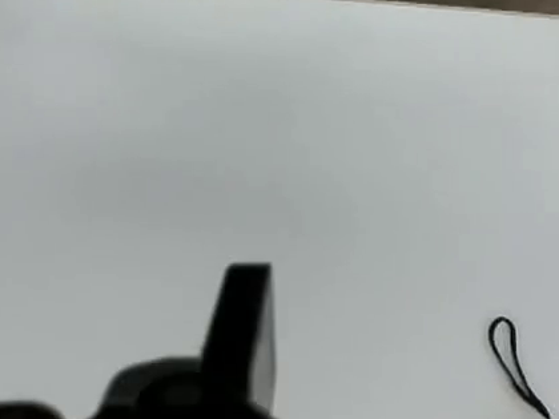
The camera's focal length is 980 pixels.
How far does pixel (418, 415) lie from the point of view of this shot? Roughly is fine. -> 71 centimetres or so.
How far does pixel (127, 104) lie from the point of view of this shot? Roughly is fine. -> 64 centimetres or so.
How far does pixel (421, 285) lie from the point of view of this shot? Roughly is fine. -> 68 centimetres or so.
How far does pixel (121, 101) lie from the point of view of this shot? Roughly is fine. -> 64 centimetres or so.
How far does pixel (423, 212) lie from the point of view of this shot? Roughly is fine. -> 67 centimetres or so.
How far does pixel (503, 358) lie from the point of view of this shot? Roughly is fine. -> 70 centimetres or so.
